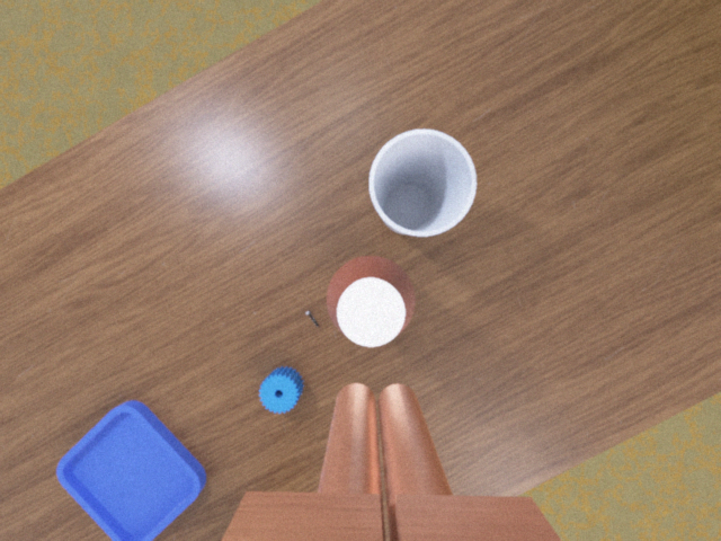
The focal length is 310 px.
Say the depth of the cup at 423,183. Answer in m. 0.288 meters
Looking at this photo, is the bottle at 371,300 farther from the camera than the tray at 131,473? no
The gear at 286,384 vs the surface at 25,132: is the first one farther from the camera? no
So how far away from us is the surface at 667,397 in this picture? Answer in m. 0.301 meters
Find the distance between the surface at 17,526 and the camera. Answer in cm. 32.3 centimeters
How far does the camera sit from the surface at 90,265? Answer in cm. 31.7 centimeters
